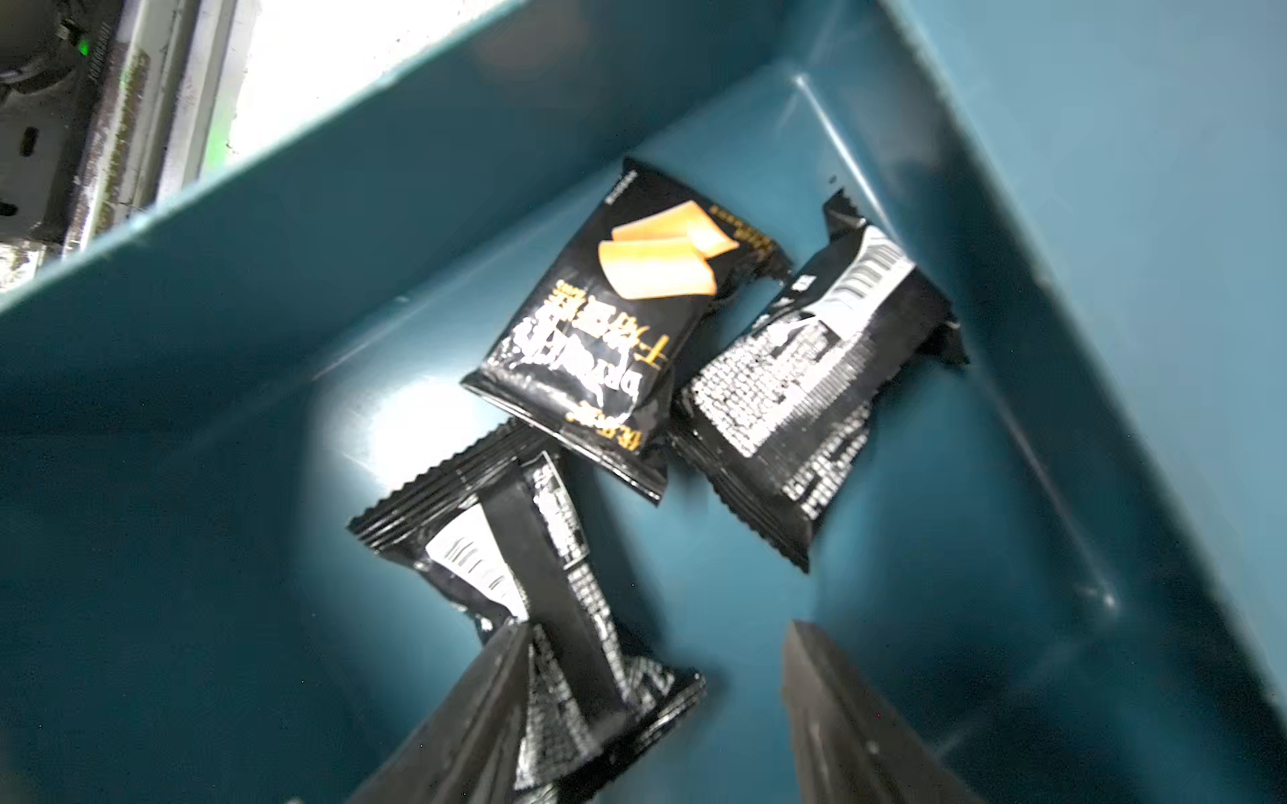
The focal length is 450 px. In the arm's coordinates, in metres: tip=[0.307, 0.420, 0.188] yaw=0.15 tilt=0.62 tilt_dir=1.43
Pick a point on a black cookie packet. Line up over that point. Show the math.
Black cookie packet: at (771, 411)
Going straight down, the gripper lands at: (641, 640)
Error right in the picture ≈ 0.029 m
Error up in the picture ≈ 0.049 m
Picture right, in the arm's axes = (cos(yaw), sin(yaw)) = (cos(0.15), sin(0.15)) = (0.989, 0.149)
Picture up, in the arm's axes = (-sin(yaw), cos(yaw)) = (-0.149, 0.989)
Move = error right × picture right + error up × picture up = 0.029 × (0.989, 0.149) + 0.049 × (-0.149, 0.989) = (0.021, 0.053) m
New position = tip + move = (0.307, 0.420) + (0.021, 0.053) = (0.328, 0.473) m
Distance to move = √(0.021² + 0.053²) = 0.057 m
Lined up before moving (within 0.02 m)? 0.057 ≥ 0.02, so no
